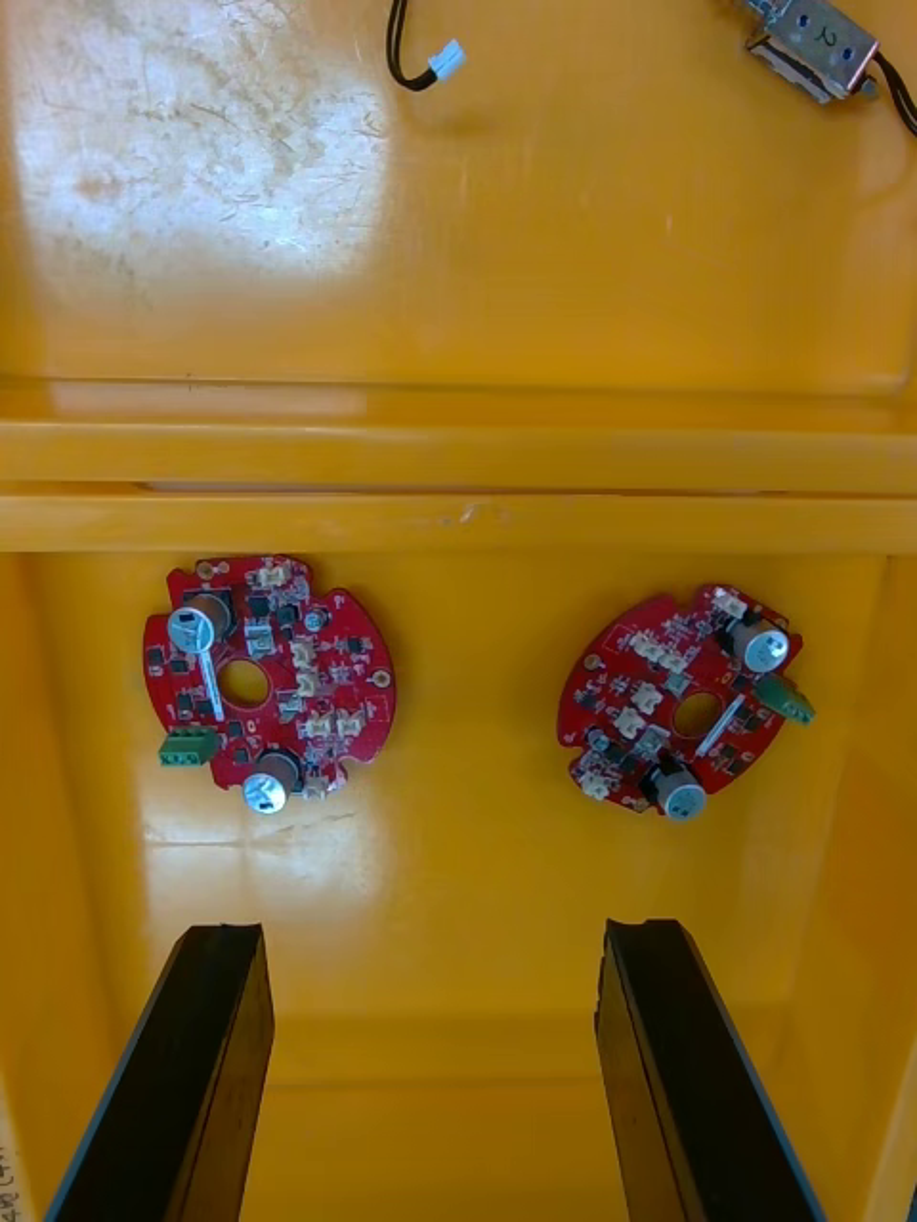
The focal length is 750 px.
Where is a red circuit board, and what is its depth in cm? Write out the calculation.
Pixel: (686, 652)
Endpoints: (584, 790), (766, 608)
Size in the image = √((766 − 584)² + (790 − 608)²) = 257 px
Actual size ≈ 9.1 cm
Depth = focal length × actual size ÷ size in the image = 750 × 9.1 ÷ 257 = 26.6 cm
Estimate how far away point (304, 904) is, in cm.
30.5
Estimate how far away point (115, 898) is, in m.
0.30
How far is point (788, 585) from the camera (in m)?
0.27
